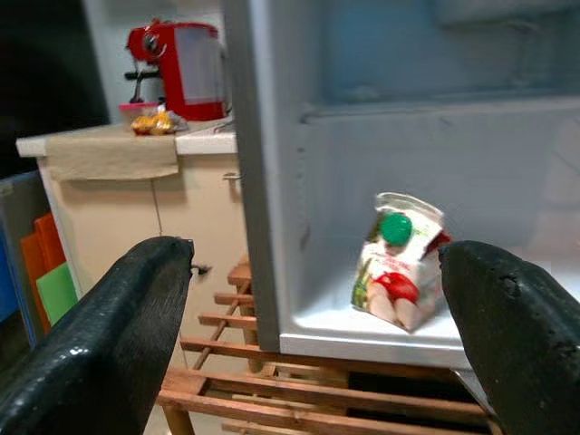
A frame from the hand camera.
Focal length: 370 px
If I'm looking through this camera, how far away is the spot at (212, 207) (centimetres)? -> 82
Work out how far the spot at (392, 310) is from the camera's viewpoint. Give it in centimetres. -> 34
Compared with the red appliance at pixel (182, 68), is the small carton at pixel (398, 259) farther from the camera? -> no
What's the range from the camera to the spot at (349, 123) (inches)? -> 18
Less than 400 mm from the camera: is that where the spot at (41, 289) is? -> no
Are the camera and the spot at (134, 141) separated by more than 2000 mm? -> no
